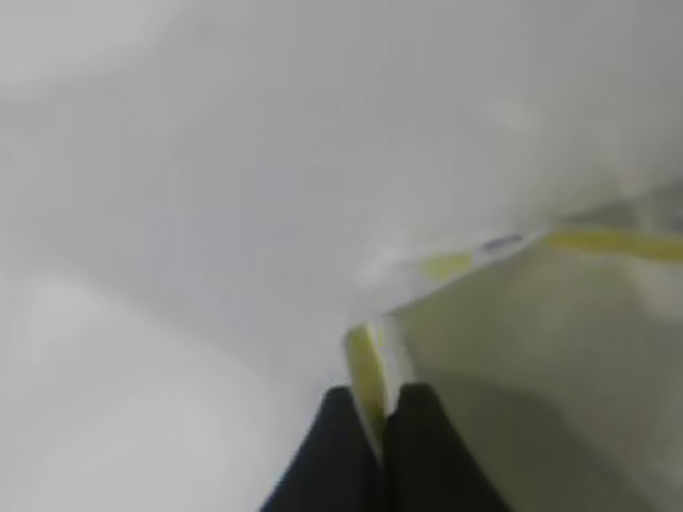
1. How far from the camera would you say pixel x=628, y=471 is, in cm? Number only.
14.1
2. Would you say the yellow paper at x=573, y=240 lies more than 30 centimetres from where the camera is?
no
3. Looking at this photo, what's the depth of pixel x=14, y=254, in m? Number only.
0.148
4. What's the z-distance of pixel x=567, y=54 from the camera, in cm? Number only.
13.2
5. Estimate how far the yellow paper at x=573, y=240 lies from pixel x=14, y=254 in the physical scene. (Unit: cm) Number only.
8.6
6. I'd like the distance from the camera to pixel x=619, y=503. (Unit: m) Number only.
0.142
